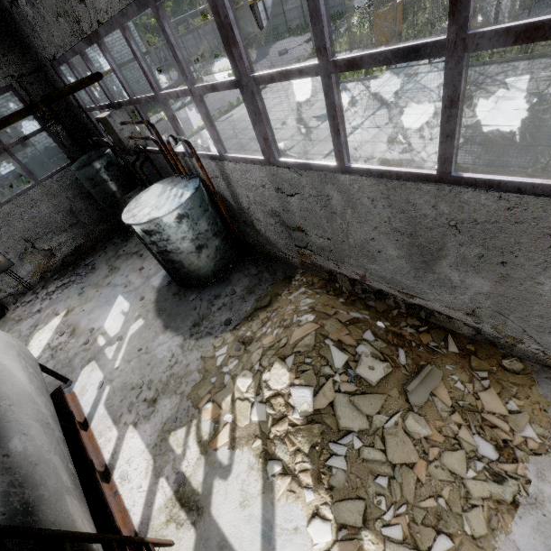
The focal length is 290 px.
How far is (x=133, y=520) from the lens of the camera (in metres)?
4.22

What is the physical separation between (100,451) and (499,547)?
19.3ft

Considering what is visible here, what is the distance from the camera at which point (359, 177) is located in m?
3.79

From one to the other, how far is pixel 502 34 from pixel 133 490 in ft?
22.6

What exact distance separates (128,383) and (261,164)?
5.17 meters

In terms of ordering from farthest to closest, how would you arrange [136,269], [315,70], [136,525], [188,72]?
[136,269]
[188,72]
[136,525]
[315,70]

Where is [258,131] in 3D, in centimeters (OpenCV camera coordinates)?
(-27, -224, 452)

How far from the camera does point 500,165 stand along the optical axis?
7.15 meters

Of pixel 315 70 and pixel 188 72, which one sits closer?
pixel 315 70

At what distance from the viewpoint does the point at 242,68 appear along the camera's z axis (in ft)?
12.7

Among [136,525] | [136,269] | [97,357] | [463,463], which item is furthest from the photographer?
[136,269]

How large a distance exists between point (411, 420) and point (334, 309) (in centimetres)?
197

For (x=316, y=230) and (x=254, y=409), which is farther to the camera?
(x=316, y=230)

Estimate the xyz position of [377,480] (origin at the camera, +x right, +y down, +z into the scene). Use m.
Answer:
(1.24, 2.48, 3.48)

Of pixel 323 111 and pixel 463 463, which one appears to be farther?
pixel 323 111

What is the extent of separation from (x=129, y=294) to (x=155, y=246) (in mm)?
2548

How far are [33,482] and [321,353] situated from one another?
11.5 feet

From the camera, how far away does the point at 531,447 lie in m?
3.41

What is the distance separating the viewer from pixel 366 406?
3853mm

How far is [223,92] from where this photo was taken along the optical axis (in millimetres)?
24096

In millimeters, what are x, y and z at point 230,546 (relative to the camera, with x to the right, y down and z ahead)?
(-578, 3488, 3663)

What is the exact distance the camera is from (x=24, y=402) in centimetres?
384

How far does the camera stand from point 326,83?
10.7 feet
